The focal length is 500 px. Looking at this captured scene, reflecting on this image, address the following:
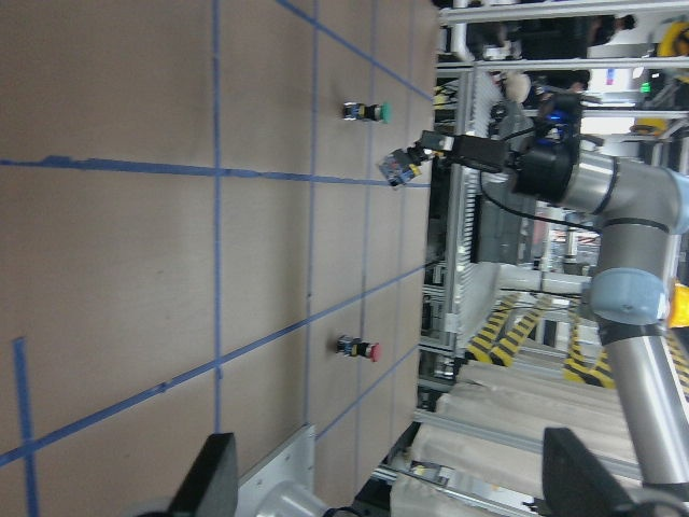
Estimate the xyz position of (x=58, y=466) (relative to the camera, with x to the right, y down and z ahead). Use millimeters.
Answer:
(-244, 175, 415)

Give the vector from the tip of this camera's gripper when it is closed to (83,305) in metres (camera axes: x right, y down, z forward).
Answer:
(-0.232, -0.019, 0.252)

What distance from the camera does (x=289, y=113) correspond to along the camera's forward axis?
0.592 metres

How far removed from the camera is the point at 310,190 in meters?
0.654

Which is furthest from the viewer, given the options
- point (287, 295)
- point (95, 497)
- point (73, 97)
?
point (287, 295)

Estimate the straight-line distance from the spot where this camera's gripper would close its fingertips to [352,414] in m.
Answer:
0.737

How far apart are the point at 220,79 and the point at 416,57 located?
47.5 centimetres

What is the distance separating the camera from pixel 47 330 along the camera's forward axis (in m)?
0.390

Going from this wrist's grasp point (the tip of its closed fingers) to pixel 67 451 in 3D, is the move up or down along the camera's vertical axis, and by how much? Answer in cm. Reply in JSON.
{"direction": "down", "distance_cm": 10.6}

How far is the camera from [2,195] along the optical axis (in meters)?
0.348

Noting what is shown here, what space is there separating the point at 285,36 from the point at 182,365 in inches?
15.01

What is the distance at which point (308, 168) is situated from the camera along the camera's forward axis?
2.106 ft

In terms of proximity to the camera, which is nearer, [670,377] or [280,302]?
[670,377]

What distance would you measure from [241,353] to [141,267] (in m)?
0.181

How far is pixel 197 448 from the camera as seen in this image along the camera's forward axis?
0.551 metres

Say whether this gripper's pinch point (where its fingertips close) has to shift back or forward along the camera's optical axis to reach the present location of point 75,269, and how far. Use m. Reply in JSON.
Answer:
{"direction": "forward", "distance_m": 0.242}

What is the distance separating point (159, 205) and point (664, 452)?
54.3cm

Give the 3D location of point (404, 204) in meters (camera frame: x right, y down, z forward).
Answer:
(0.100, -0.098, 0.908)

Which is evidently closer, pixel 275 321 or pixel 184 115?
pixel 184 115

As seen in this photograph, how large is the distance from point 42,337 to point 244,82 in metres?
0.311

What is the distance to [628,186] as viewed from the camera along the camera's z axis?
559 mm

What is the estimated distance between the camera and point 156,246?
0.463 metres

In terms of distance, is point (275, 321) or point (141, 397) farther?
point (275, 321)

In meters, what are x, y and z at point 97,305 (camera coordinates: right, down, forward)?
(-0.214, 0.040, 0.423)

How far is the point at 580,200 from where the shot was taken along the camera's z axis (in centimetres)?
57.9

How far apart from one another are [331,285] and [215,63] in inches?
13.97

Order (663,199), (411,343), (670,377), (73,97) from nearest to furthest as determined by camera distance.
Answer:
(73,97)
(670,377)
(663,199)
(411,343)
